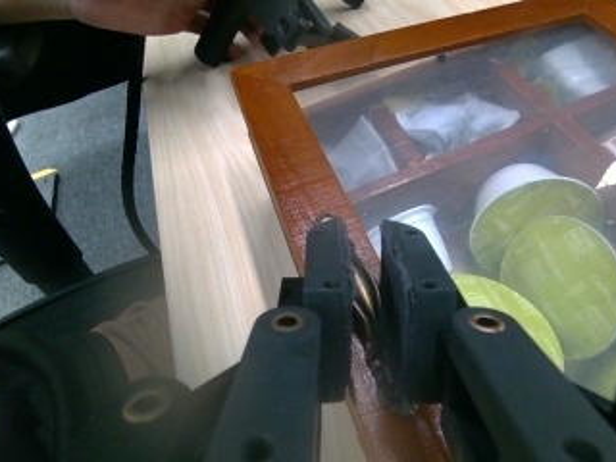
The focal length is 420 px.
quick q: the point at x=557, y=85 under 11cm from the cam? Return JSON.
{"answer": false}
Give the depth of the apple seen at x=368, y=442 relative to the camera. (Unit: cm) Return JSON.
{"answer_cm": null}
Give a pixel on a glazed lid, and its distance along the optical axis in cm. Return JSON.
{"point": [455, 164], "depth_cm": 17.7}
